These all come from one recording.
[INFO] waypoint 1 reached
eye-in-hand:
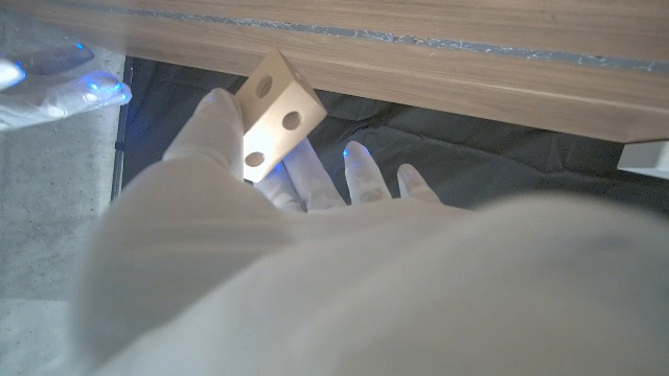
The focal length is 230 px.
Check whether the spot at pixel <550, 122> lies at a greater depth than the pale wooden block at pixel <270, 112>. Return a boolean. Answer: True
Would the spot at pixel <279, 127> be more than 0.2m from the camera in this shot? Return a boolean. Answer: False
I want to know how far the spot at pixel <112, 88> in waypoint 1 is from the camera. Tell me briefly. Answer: Roughly 0.238m.
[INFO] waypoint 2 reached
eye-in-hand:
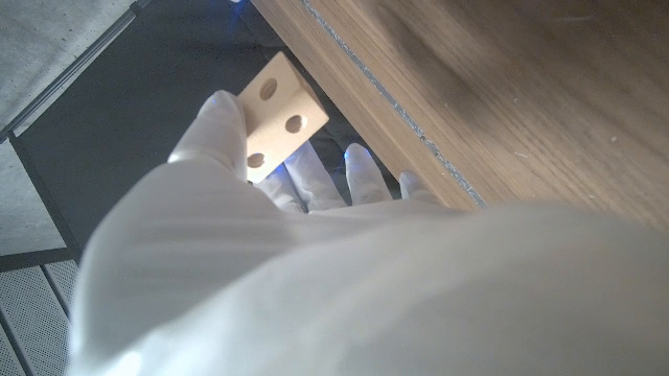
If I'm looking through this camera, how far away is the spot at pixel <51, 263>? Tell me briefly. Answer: Roughly 1.225m.
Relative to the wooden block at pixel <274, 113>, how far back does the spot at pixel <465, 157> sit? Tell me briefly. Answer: Estimated 0.114m.
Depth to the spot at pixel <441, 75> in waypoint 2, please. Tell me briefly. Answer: Depth: 0.179m.
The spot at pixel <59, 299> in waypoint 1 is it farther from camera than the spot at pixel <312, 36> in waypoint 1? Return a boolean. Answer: True
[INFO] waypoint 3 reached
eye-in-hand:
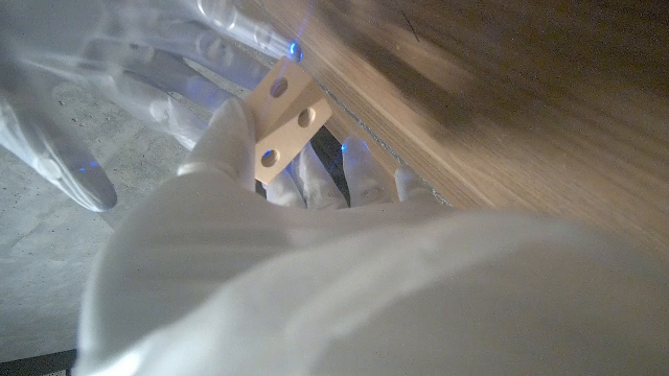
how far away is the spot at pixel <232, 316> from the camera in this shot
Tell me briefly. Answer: Approximately 0.044m.
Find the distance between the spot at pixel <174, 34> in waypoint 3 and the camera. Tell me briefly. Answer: That's 0.155m.
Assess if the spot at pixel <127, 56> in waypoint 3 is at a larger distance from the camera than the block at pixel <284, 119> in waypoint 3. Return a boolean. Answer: True
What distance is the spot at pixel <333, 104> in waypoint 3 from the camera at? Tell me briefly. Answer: The camera is 0.432m from the spot at pixel <333, 104> in waypoint 3.
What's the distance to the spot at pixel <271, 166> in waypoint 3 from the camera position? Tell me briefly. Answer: Depth: 0.120m.
